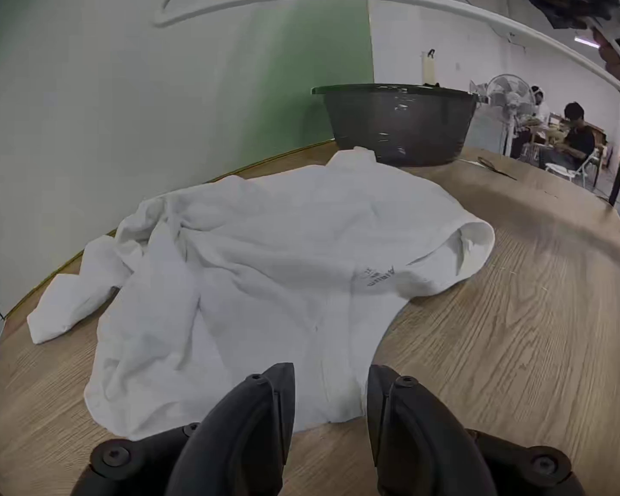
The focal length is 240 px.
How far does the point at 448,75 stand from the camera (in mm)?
2142

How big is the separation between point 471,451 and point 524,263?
0.23m

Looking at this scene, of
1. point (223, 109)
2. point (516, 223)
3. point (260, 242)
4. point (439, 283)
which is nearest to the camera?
point (439, 283)

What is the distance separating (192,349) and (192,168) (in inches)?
15.98

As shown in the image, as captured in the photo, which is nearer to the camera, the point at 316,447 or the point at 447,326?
the point at 316,447

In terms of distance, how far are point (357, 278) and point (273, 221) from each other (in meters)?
0.11

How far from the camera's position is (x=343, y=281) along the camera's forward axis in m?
0.17

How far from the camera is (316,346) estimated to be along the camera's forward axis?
0.467ft

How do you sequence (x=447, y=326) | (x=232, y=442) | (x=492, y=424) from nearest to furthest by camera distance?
(x=232, y=442)
(x=492, y=424)
(x=447, y=326)

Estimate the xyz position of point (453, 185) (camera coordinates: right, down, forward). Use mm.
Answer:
(228, -104, 342)

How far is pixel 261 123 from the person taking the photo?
0.50m

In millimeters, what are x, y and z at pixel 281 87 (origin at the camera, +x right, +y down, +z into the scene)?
(-74, -373, 494)

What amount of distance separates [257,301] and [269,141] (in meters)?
0.47

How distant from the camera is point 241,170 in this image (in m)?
0.51

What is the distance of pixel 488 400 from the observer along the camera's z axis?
0.10m

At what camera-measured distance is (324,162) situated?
1.583ft

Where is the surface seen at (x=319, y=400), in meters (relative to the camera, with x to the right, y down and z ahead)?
(0.004, 0.083, 0.116)

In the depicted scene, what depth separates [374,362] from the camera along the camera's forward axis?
0.441ft

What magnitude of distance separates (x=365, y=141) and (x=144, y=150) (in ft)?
1.35

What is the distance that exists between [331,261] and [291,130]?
0.49m

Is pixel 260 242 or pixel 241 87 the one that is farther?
pixel 241 87

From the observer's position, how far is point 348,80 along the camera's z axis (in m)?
0.61

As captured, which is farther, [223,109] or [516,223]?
[223,109]
